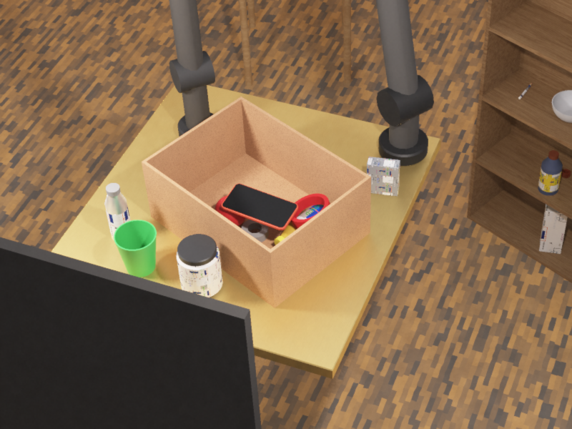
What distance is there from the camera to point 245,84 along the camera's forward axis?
4454 mm

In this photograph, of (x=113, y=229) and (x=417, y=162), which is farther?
(x=417, y=162)

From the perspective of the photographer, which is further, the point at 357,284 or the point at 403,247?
the point at 403,247

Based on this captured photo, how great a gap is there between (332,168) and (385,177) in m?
0.152

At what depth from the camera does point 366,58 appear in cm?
454.4

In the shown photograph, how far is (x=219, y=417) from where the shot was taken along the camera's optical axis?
6.125ft

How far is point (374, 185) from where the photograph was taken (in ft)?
8.641

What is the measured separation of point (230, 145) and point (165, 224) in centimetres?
25.7

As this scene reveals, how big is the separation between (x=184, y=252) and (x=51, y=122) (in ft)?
6.943

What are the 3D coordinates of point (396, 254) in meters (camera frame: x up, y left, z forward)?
(-0.133, -0.363, 3.793)

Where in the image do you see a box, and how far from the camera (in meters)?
[384,175], 2.605 meters

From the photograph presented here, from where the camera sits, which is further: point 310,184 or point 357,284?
point 310,184

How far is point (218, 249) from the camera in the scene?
2.412 metres

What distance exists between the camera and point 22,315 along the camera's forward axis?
6.200ft

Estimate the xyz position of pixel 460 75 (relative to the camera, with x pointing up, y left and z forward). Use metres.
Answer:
(0.536, -0.673, 4.443)

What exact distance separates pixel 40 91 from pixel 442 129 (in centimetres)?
155.6

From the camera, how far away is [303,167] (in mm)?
2609

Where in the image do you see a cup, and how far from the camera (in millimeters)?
[137, 247], 2524 millimeters

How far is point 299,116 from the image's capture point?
2.858 metres
